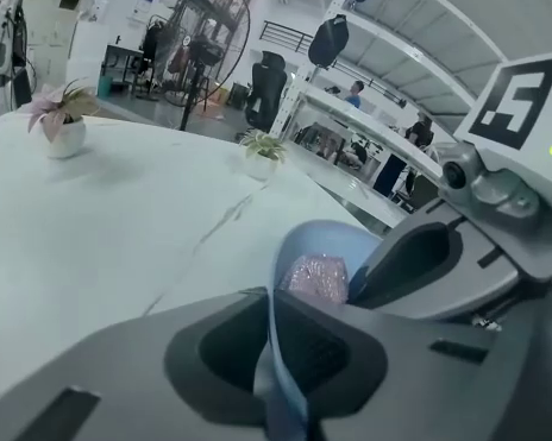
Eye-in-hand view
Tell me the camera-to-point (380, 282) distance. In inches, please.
4.3

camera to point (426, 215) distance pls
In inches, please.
4.3

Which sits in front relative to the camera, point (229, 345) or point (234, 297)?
point (229, 345)

